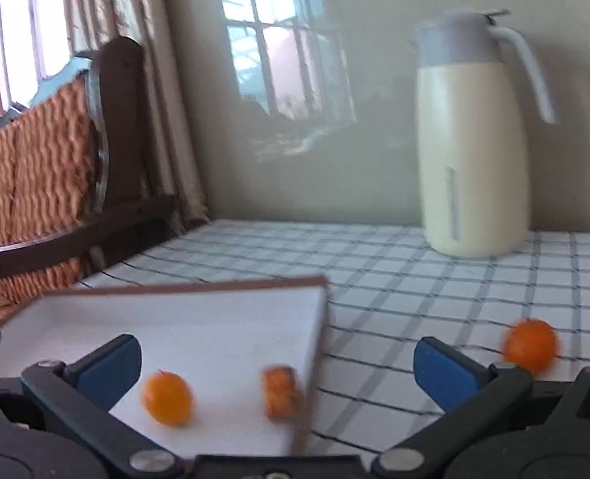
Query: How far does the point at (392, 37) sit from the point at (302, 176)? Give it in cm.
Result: 28
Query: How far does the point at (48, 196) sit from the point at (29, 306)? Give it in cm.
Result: 52
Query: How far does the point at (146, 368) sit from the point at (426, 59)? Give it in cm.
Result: 42
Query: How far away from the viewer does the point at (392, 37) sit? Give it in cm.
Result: 55
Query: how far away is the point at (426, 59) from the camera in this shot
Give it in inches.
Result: 17
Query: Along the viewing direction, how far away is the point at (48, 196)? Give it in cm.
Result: 82
